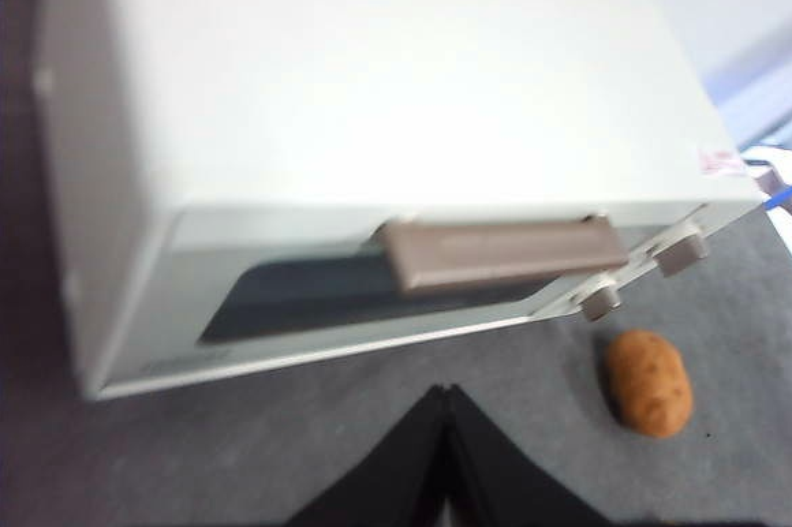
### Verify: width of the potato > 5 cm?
Yes.

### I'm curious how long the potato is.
About 9.1 cm.

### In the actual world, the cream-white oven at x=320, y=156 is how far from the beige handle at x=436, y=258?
About 5.7 cm.

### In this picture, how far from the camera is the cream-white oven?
About 21.1 cm.

